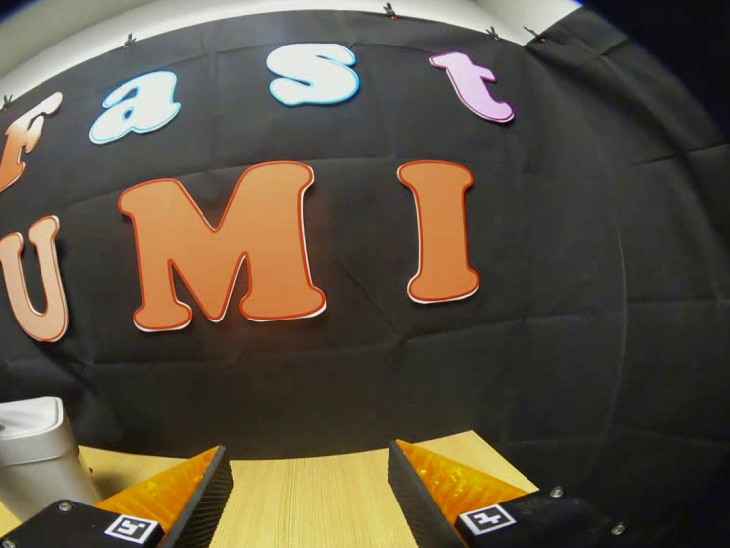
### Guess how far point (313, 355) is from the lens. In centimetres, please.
47.8 centimetres

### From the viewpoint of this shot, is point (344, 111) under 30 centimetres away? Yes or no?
no

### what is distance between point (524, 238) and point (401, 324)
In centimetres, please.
31.5 centimetres

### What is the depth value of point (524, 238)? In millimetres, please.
572 millimetres

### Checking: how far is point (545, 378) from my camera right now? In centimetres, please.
58.2 centimetres

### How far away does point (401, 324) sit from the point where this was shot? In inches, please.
20.1 inches

